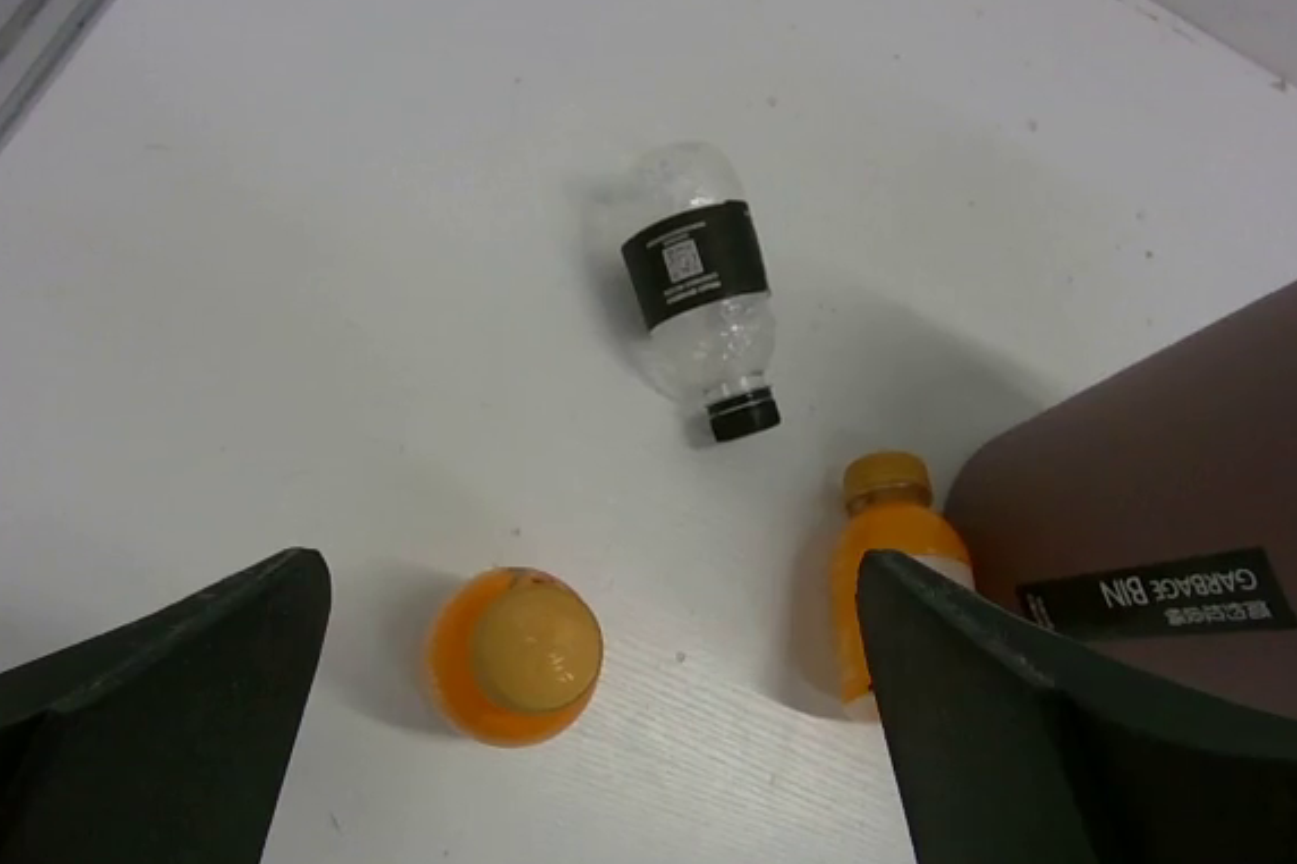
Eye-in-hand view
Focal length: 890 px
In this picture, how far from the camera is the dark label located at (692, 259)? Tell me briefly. Depth: 0.377 meters.
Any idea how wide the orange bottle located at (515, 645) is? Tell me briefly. 0.060 meters
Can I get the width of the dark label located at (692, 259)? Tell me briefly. 0.056 meters or so.
